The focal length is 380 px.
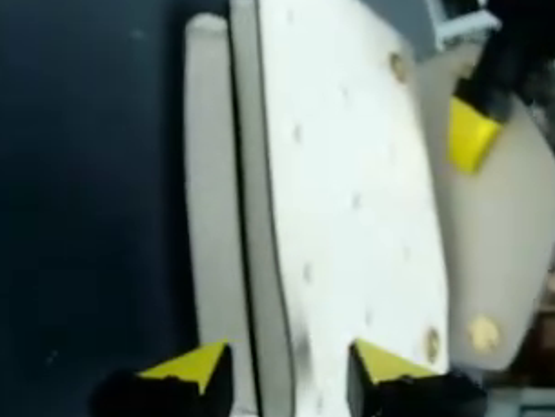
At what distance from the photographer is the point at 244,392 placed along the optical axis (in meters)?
0.157

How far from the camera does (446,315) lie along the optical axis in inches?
7.98

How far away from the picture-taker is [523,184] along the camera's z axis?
17.0 cm

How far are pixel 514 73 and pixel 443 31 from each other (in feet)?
9.686

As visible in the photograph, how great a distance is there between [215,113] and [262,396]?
0.127 metres

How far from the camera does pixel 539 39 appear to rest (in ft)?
0.485

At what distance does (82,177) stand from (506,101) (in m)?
0.199

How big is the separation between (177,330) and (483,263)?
6.23 inches

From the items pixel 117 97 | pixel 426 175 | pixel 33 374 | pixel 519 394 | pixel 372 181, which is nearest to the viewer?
pixel 33 374

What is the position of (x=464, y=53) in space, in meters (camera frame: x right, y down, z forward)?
(0.112, -0.092, 0.199)

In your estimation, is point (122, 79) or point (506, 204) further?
point (506, 204)

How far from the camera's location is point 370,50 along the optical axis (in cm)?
18.2

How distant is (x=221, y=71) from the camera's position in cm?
17.3

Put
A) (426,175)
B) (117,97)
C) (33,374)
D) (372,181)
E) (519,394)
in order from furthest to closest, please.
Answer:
(519,394)
(426,175)
(372,181)
(117,97)
(33,374)

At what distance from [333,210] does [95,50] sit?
0.116 metres

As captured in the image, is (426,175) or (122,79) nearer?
(122,79)

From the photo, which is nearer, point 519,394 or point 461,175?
point 461,175

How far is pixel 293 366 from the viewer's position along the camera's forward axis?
0.408 feet

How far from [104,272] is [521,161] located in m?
0.199

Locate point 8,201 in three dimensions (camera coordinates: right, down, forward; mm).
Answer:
(-90, -2, 106)

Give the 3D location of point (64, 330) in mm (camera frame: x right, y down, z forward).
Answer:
(-74, 43, 115)

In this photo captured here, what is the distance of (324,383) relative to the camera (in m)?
0.133

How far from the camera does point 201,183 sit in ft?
0.538
